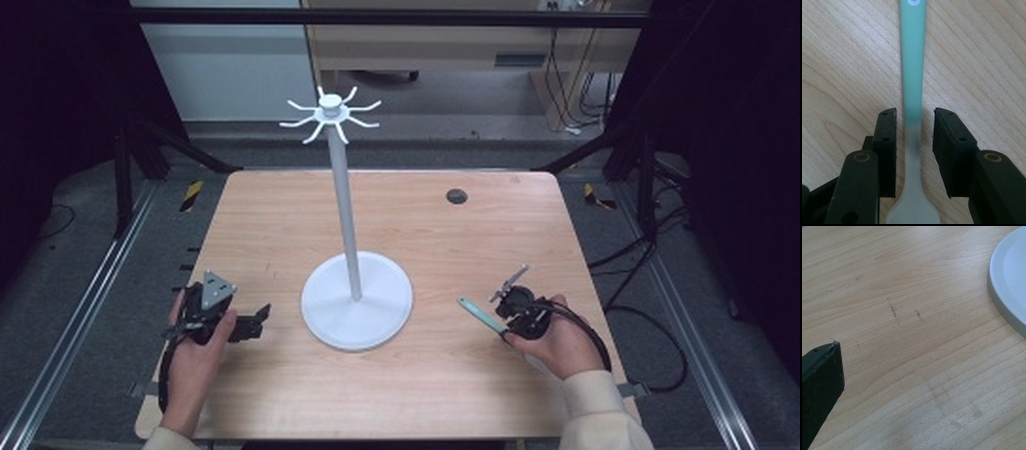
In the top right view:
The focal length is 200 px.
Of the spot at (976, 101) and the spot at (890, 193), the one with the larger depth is the spot at (976, 101).
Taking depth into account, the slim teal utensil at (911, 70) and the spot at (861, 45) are 32 millimetres apart.
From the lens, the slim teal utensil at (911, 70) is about 115 millimetres away.
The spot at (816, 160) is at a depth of 113 millimetres.
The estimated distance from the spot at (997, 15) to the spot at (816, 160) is 137 millimetres.
